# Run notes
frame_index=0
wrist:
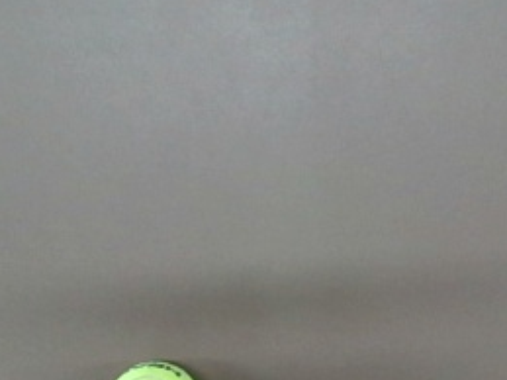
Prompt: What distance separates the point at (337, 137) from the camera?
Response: 54.1cm.

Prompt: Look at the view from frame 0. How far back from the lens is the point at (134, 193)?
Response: 54.9cm.

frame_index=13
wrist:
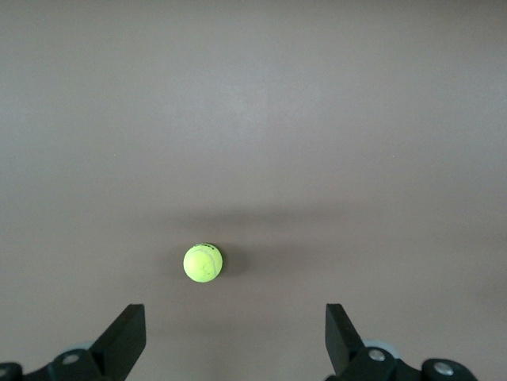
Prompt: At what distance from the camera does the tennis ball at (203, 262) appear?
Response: 49.8cm.

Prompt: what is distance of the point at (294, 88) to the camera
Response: 51.9cm.

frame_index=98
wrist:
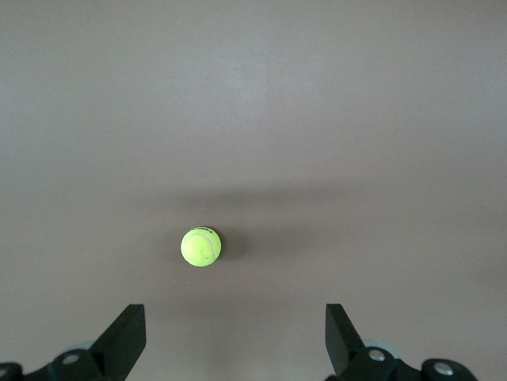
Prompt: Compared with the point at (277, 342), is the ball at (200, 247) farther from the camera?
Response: Nope.

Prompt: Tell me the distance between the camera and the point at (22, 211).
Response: 53.3cm.

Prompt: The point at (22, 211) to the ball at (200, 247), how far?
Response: 33.0cm.

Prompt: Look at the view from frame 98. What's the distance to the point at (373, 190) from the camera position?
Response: 53.3cm.

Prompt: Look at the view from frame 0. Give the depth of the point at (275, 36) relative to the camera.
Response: 53.6cm.

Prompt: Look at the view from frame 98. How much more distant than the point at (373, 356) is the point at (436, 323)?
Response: 48.7cm.

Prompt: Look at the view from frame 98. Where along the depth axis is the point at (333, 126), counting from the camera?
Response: 50.7cm.

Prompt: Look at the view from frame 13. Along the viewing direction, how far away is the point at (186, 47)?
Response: 50.6cm.

